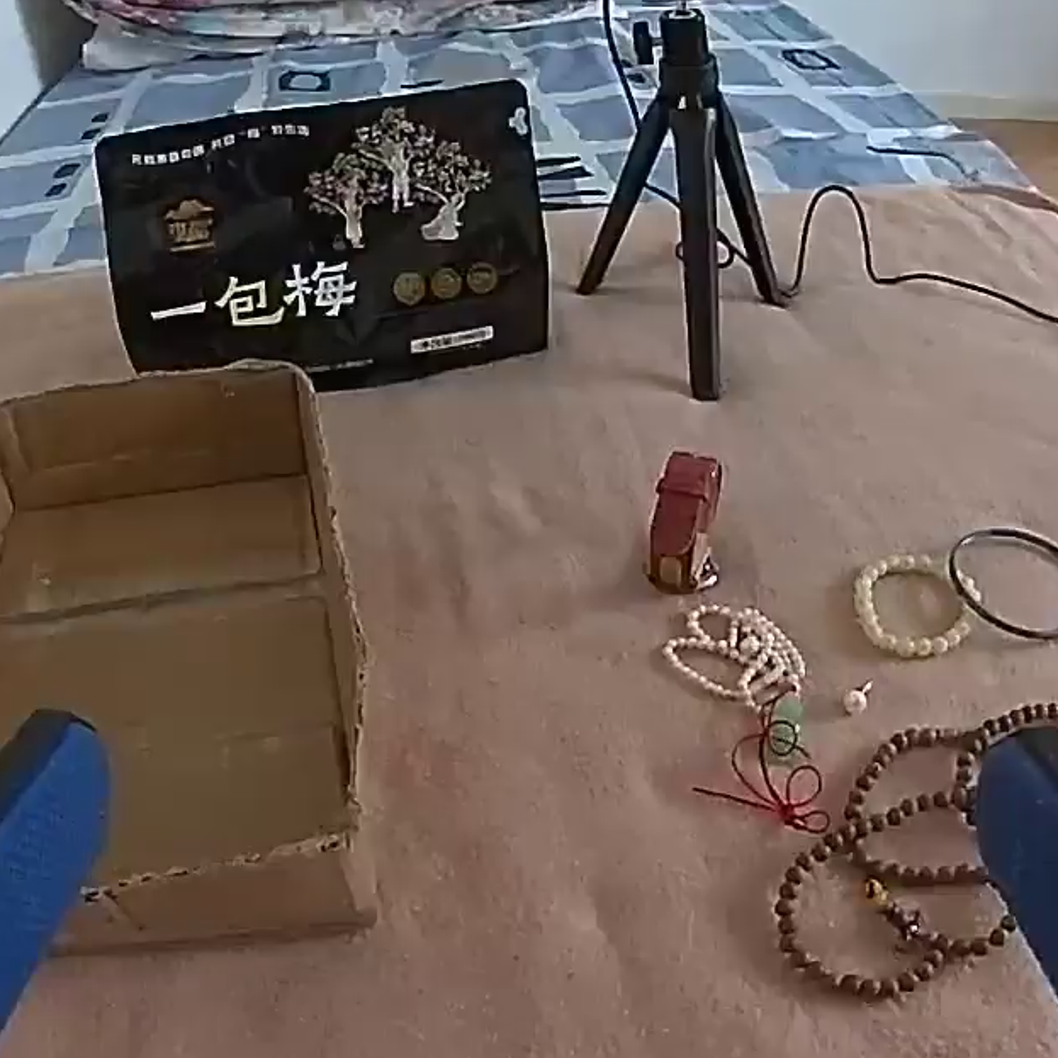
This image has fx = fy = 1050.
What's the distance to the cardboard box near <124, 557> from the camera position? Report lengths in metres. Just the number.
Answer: 0.453
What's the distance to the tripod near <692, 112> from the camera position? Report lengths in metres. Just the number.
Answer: 0.540
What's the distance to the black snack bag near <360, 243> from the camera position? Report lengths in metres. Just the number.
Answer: 0.555
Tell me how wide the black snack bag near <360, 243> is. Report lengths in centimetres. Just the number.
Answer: 15.2
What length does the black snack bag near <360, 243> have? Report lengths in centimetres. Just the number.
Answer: 23.6
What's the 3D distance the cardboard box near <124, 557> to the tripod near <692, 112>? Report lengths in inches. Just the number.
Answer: 14.4
